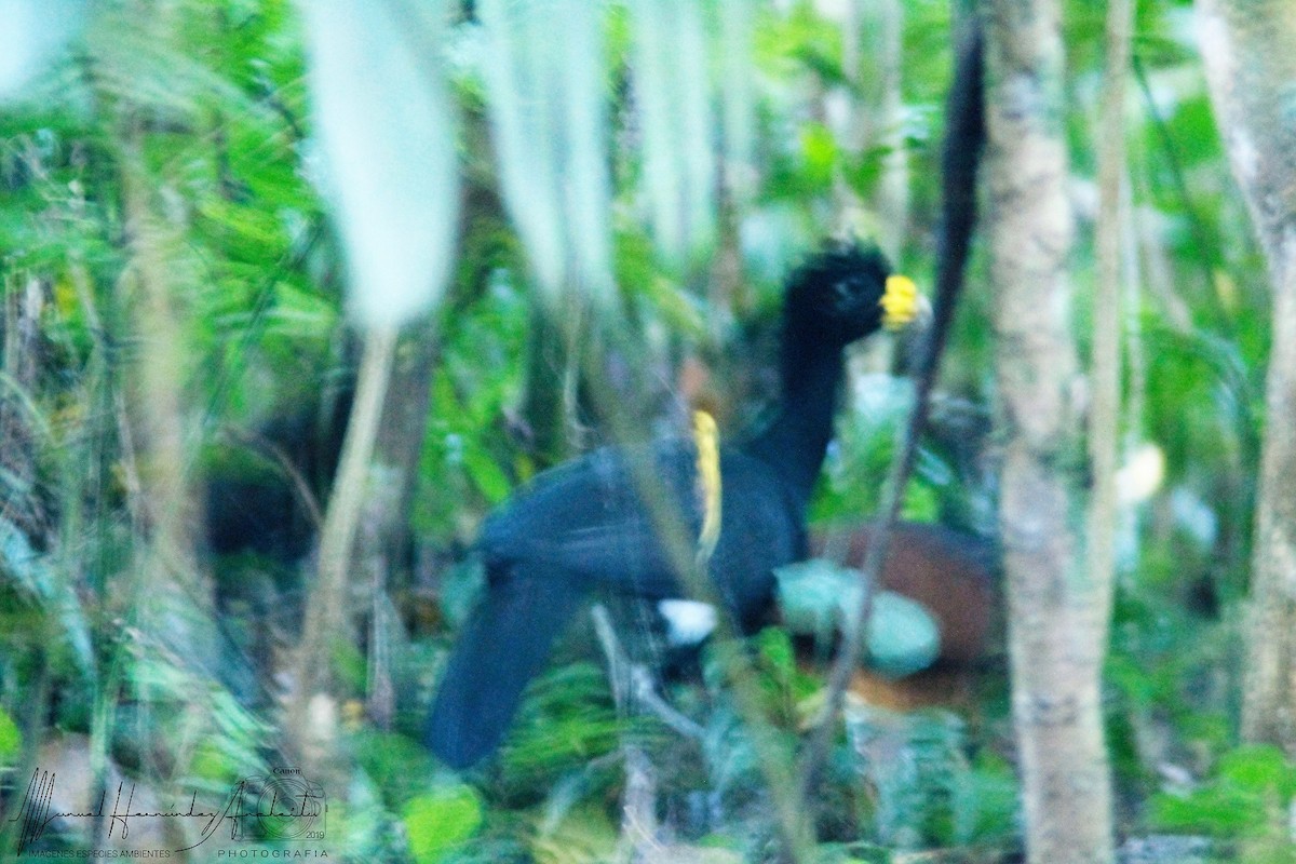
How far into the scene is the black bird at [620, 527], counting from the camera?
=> 2.46 m
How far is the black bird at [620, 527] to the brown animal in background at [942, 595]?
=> 0.43 m
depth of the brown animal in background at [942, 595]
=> 2.55 m
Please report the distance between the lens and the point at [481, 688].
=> 2.33 m
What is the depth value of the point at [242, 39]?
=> 1.94 m
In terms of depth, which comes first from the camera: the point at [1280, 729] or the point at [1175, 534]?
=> The point at [1280, 729]
